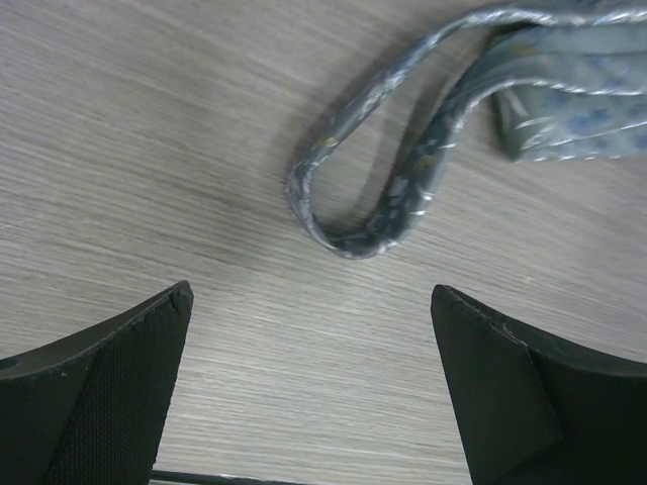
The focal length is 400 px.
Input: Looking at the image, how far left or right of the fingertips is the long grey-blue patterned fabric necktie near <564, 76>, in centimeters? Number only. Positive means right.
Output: 12
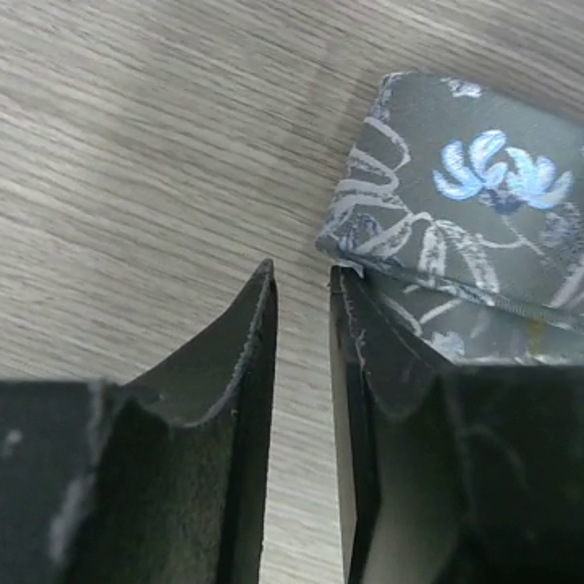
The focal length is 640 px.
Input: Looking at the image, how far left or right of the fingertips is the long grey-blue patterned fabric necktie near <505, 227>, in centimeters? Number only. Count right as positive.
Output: 4
